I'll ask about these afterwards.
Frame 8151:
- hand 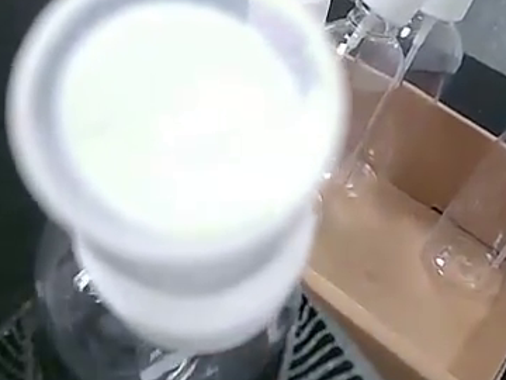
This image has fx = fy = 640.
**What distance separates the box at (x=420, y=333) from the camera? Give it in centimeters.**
Roughly 27.7 cm.

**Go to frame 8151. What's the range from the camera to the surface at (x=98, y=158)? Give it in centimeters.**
Roughly 7.6 cm from the viewpoint.

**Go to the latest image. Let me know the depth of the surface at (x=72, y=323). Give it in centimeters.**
Its depth is about 11.3 cm.

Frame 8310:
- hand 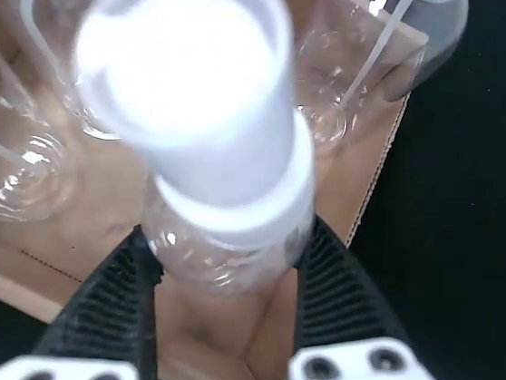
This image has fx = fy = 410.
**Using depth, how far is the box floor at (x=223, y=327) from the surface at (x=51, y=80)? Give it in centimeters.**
Just about 12.6 cm.

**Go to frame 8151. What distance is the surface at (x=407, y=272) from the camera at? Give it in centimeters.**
About 29.9 cm.

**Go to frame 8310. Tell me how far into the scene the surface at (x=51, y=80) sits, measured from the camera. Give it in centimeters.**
Estimated at 17.3 cm.

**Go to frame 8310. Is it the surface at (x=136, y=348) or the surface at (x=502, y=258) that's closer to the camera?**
It looks like the surface at (x=136, y=348) is nearer.

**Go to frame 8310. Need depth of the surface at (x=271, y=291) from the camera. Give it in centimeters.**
Looks like 17.3 cm.

